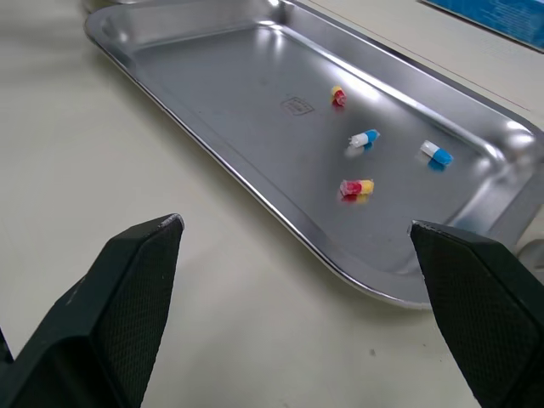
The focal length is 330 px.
Query: distance point (229, 241) and point (469, 261)
(in cm)
Result: 10.0
Query: Going by depth from the camera, is point (497, 242) the nearer one relative to point (127, 16)? Yes or no?
Result: Yes
Query: how far away is point (229, 241) from the camera in this shot
(in cm)
Result: 15.1
Query: Distance of point (497, 242) relative to point (258, 174), in cm?
Result: 10.2
Query: Estimate the camera's range to point (469, 261). (in cm)
Result: 7.3
Query: hey which is further back, point (258, 174) or point (121, 252)
Result: point (258, 174)
Query: Say the depth of point (279, 161). (in cm)
Result: 19.5
